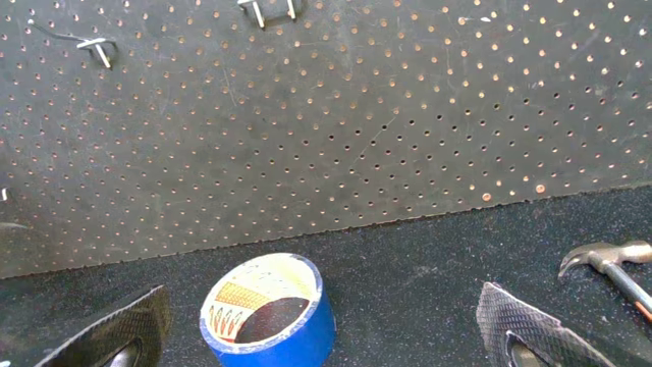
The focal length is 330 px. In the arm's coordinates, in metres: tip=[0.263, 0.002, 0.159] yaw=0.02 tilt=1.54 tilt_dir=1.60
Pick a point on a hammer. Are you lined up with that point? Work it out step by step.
Hammer: pixel (605, 255)
Going straight down, the gripper lands: below the image
Error right in the image ≈ 0.183 m
Error up in the image ≈ 0.122 m
Image right, in the arm's axes = (cos(yaw), sin(yaw)) = (cos(0.02), sin(0.02)) = (1.000, 0.020)
Image up, in the arm's axes = (-sin(yaw), cos(yaw)) = (-0.020, 1.000)
Move = error right × image right + error up × image up = 0.183 × (1.000, 0.020) + 0.122 × (-0.020, 1.000) = (0.181, 0.126) m
Goal = tip + move = (0.263, 0.002) + (0.181, 0.126) = (0.444, 0.128) m
Length of the move = √(0.181² + 0.126²) = 0.221 m
Lined up (within 0.02 m)? 0.221 ≥ 0.02, so no
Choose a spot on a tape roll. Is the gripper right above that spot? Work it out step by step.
Tape roll: pixel (266, 315)
Going straight down, the gripper lands: below the image
Error right in the image ≈ -0.089 m
Error up in the image ≈ 0.122 m
Image right, in the arm's axes = (cos(yaw), sin(yaw)) = (cos(0.02), sin(0.02)) = (1.000, 0.020)
Image up, in the arm's axes = (-sin(yaw), cos(yaw)) = (-0.020, 1.000)
Move = error right × image right + error up × image up = -0.089 × (1.000, 0.020) + 0.122 × (-0.020, 1.000) = (-0.091, 0.120) m
Goal = tip + move = (0.263, 0.002) + (-0.091, 0.120) = (0.172, 0.122) m
Length of the move = √((-0.091)² + 0.120²) = 0.151 m
Lined up (within 0.02 m)? 0.151 ≥ 0.02, so no
